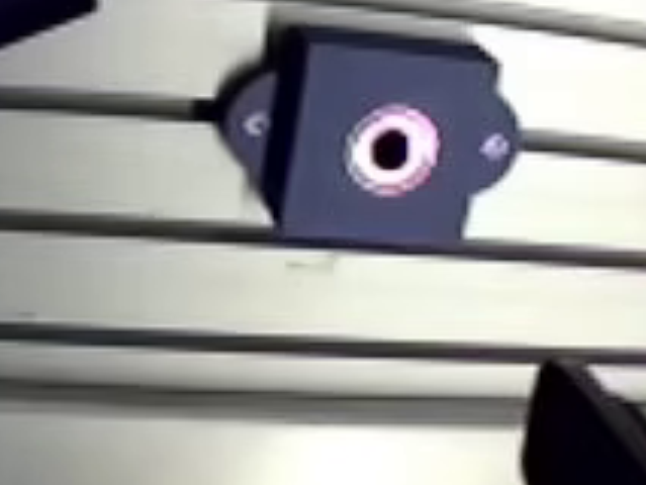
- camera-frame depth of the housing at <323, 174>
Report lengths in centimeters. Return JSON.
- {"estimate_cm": 42.7}
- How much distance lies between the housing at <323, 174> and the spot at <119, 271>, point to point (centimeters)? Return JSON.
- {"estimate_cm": 9.2}
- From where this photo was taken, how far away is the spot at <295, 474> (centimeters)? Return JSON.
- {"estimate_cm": 50.9}
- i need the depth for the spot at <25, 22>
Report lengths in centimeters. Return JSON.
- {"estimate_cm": 38.0}
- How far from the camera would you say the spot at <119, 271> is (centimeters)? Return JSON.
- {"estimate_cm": 45.4}
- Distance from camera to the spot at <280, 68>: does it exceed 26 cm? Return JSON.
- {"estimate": true}
